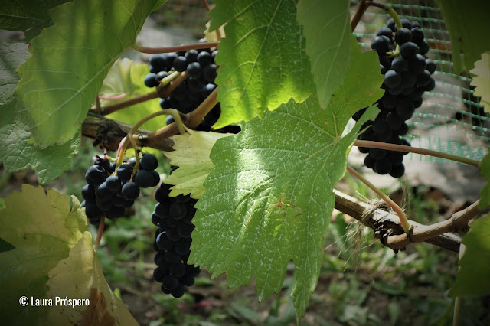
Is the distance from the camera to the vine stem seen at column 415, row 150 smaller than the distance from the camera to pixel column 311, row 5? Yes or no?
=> no
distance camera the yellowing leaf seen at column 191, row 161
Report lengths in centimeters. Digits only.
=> 54.0
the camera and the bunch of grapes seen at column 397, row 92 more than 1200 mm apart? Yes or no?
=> no
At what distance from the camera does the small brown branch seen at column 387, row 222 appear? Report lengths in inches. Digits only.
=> 20.9
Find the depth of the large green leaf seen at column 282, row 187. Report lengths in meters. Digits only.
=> 0.481
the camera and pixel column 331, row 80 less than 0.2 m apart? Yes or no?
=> no
